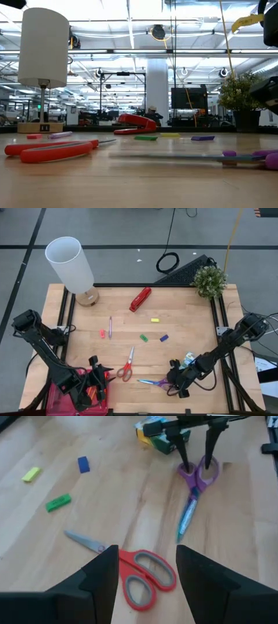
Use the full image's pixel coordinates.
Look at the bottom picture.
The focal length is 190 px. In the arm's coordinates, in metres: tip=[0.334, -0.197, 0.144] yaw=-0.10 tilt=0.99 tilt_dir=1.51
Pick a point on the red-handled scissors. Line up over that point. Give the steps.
Red-handled scissors: at (138, 572)
Where the gripper would land: (148, 608)
Gap right in the picture: about -0.011 m
Gap up in the picture: about 0.048 m
Picture right, in the arm's axes = (cos(yaw), sin(yaw)) = (cos(-0.10), sin(-0.10)) = (0.995, -0.100)
Picture up, in the arm's axes = (-sin(yaw), cos(yaw)) = (0.100, 0.995)
Move = gap right * picture right + gap up * picture up = -0.011 * (0.995, -0.100) + 0.048 * (0.100, 0.995) = (-0.006, 0.049) m
New position = tip + move = (0.334, -0.197) + (-0.006, 0.049) = (0.328, -0.148) m
Length of the move = sqrt((-0.006)^2 + 0.049^2) = 0.049 m
Lined up before the move (within 0.02 m)? 0.049 >= 0.02, so no
